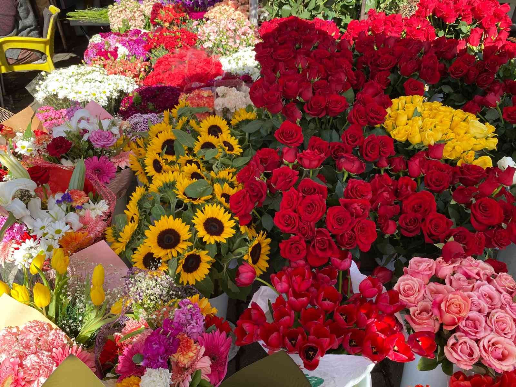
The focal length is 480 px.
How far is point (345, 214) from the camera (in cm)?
93.2
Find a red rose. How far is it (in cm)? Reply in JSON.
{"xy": [321, 249], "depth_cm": 93.5}
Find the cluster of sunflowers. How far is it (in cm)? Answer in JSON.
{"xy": [189, 201], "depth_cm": 112.9}
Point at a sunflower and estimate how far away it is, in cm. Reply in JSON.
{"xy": [168, 236], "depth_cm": 106.0}
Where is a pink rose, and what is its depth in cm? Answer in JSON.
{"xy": [451, 308], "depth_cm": 84.3}
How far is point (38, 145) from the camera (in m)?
1.458
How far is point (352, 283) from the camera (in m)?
0.973
